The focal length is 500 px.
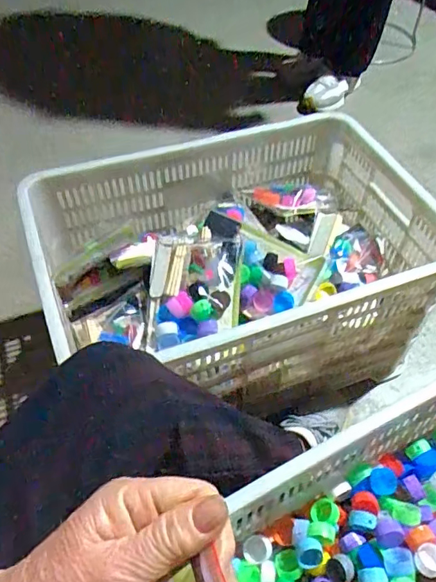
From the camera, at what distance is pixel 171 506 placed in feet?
0.75

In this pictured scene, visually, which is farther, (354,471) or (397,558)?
(354,471)

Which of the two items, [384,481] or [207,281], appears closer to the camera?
[384,481]

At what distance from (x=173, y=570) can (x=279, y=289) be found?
569 millimetres

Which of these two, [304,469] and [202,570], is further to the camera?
[304,469]

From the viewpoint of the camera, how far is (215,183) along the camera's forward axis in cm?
93.0

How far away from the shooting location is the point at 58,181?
31.77 inches

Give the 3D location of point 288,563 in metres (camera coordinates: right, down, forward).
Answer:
(0.084, 0.324, 0.572)

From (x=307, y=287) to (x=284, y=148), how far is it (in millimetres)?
287

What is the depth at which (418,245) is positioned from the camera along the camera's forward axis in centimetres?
83.1

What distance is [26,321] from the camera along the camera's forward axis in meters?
0.97

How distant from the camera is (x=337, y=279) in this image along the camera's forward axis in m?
0.80

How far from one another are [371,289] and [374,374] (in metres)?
0.29

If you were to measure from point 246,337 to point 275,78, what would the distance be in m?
1.17

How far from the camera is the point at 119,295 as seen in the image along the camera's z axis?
79.6cm

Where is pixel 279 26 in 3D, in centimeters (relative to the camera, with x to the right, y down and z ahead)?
(23.4, -99.1, 193.1)

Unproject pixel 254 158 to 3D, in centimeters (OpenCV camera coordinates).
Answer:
(6.6, -23.7, 90.9)

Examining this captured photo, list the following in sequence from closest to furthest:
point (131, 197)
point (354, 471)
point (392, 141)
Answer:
point (354, 471), point (131, 197), point (392, 141)

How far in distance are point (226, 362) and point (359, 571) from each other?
29.5cm

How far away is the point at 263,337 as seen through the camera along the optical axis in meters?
0.66

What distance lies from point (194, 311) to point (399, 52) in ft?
4.25

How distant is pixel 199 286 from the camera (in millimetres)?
745

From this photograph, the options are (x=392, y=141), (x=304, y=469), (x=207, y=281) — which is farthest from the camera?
(x=392, y=141)
